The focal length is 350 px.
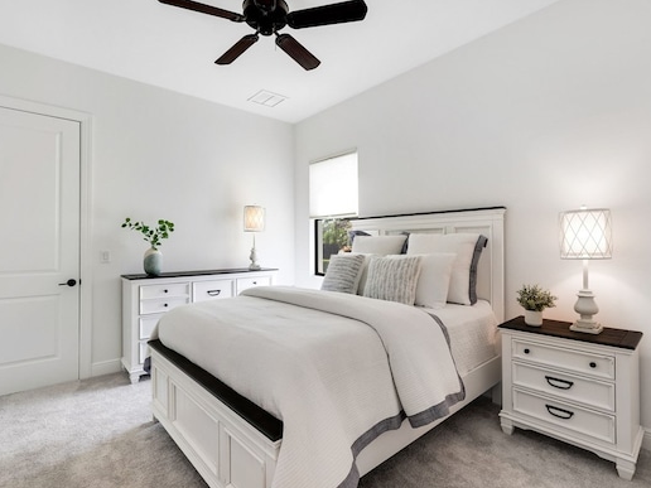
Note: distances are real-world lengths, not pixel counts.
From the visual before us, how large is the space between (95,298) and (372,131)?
3.21 meters

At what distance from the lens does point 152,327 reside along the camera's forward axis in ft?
10.4

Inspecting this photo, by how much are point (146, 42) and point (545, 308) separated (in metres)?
3.65

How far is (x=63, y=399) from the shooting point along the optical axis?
2.67 metres

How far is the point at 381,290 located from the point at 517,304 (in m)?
1.08

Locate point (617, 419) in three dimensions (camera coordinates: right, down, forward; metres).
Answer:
(1.52, 0.92, 1.85)

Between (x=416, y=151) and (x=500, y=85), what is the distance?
84 cm

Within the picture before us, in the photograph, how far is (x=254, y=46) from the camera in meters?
2.90

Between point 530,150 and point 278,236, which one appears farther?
point 278,236

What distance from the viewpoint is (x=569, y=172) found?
94.5 inches

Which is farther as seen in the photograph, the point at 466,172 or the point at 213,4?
the point at 466,172

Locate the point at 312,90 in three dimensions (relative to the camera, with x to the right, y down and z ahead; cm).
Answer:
(-15, -166, 374)

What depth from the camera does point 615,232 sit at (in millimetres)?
2215

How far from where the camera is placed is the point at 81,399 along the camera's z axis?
2678mm

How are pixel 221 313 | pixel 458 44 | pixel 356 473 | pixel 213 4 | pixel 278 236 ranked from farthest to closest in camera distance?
pixel 278 236
pixel 458 44
pixel 213 4
pixel 221 313
pixel 356 473

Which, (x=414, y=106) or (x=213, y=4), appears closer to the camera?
(x=213, y=4)

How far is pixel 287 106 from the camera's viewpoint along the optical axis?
4.17m

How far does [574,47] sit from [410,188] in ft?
5.02

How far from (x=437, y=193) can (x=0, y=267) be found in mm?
3749

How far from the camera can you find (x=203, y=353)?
176cm

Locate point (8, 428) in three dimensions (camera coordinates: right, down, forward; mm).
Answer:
(-2112, 1225, 2243)

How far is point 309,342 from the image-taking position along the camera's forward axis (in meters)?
1.49

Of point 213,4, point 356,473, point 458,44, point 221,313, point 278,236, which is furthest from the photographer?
point 278,236
